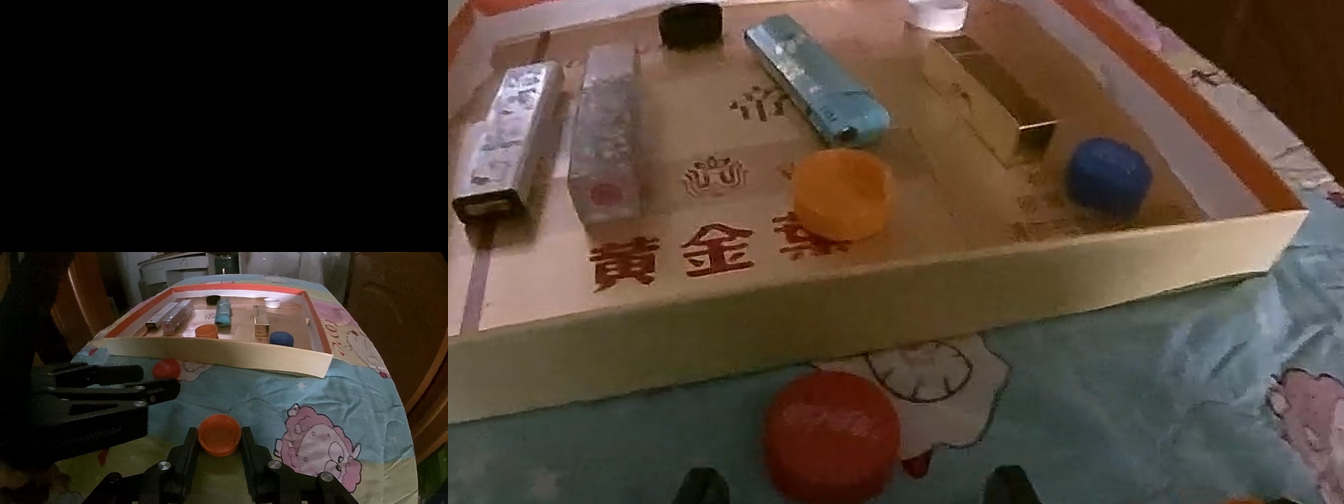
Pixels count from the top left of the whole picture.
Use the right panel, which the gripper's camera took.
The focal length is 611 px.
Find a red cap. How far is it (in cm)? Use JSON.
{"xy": [834, 440], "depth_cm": 12.6}
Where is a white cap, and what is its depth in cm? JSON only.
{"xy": [940, 13], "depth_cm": 25.9}
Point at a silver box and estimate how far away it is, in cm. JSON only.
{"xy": [512, 142], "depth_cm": 17.6}
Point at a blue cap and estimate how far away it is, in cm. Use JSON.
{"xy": [1109, 172], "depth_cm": 19.0}
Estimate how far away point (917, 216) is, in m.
0.184
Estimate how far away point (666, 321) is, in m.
0.121
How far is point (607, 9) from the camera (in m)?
0.258
